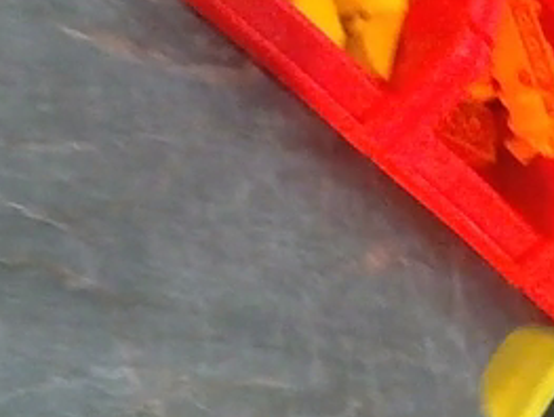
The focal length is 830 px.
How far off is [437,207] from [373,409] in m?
0.101

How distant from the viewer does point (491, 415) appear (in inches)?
8.45

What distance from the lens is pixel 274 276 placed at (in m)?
0.372

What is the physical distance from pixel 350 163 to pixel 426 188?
0.141 feet

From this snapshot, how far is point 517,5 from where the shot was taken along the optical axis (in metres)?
0.456

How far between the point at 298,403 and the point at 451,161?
0.135 meters

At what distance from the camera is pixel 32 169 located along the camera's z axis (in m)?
0.311

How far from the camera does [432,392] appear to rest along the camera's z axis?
41.7 centimetres

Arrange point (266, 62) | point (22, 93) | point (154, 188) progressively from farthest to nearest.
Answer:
point (266, 62) > point (154, 188) > point (22, 93)

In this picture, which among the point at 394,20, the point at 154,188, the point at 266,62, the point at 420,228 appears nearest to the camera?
the point at 154,188

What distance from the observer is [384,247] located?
42.1 cm

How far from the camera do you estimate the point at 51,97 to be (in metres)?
0.322

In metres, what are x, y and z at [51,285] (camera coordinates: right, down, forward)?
(-0.082, 0.028, 0.305)

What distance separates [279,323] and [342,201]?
75mm

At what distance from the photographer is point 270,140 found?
390 millimetres

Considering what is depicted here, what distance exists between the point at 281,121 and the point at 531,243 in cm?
14.5

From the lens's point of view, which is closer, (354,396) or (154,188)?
(154,188)

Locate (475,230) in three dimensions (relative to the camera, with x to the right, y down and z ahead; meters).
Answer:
(0.099, 0.011, 0.416)

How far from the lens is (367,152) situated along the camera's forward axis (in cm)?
38.7

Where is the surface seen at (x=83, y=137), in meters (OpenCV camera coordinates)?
(-0.077, -0.028, 0.327)

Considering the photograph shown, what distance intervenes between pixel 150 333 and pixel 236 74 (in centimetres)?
13.1

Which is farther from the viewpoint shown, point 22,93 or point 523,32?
point 523,32
